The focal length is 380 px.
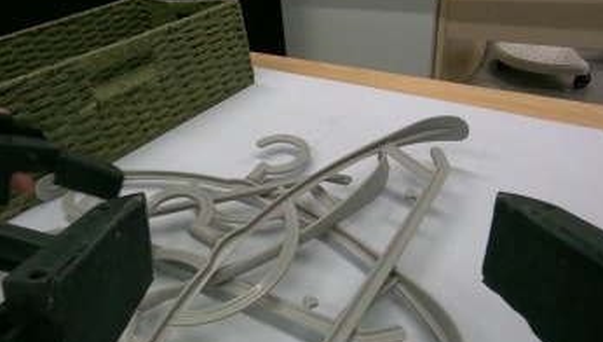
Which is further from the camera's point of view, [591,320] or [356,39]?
[356,39]

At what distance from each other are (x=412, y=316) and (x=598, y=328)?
178 mm

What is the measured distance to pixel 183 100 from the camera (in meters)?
0.48

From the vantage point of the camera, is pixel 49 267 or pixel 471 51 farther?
pixel 471 51

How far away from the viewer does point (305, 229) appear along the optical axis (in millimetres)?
274

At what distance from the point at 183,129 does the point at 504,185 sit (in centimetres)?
35.8

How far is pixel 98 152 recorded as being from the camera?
0.41m

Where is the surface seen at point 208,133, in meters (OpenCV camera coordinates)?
(-0.114, -0.045, 0.458)

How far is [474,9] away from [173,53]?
1.22m

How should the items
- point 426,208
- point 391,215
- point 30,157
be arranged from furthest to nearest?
point 391,215, point 426,208, point 30,157

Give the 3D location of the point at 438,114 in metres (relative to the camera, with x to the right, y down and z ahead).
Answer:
(0.151, -0.062, 0.428)

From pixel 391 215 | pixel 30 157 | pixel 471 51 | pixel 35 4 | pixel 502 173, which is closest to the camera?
pixel 30 157

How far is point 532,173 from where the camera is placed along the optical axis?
331mm

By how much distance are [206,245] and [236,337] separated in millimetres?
91

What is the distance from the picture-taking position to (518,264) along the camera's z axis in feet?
0.29

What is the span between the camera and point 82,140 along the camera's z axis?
397 millimetres

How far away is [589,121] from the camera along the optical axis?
1.307 feet

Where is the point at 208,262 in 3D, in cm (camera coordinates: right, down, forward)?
(-6.1, 5.9, 24.1)

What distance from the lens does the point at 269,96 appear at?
1.703ft

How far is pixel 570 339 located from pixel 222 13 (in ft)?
1.66

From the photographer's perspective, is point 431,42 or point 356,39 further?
point 356,39

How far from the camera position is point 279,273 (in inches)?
9.37

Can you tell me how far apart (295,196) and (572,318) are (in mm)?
221
